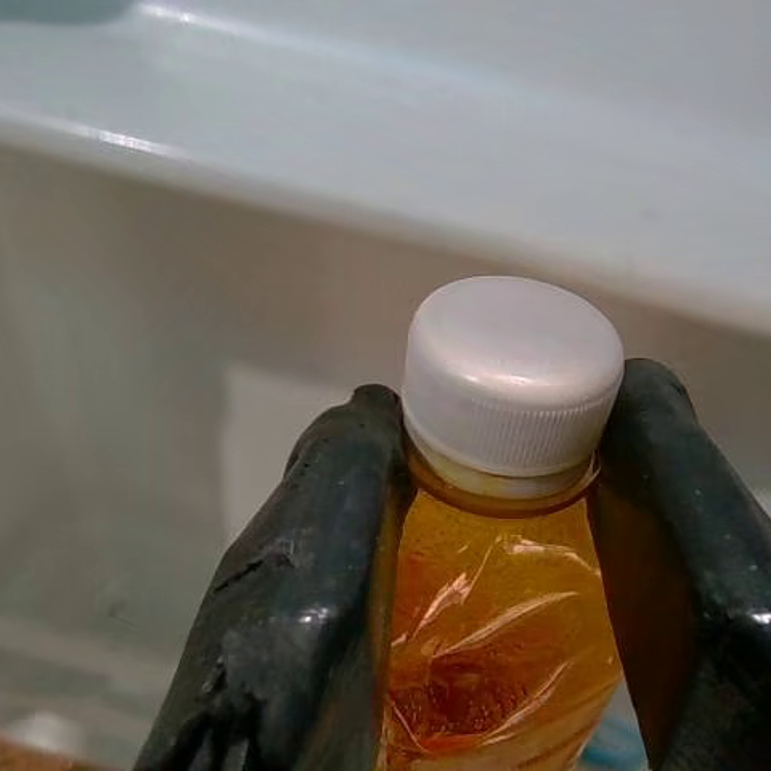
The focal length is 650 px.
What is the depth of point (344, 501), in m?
0.065
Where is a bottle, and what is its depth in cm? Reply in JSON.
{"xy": [505, 670], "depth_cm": 9.9}
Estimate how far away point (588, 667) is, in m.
0.098
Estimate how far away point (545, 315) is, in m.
0.085
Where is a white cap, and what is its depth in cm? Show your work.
Position in the image: (516, 362)
Edges: (407, 359), (616, 394)
Apparent size = sqrt((616 - 407)^2 + (394 - 359)^2) = 212 px
Actual size ≈ 2.6 cm
Distance = focal length * actual size / apparent size = 650 * 2.6 / 212 = 8.0 cm
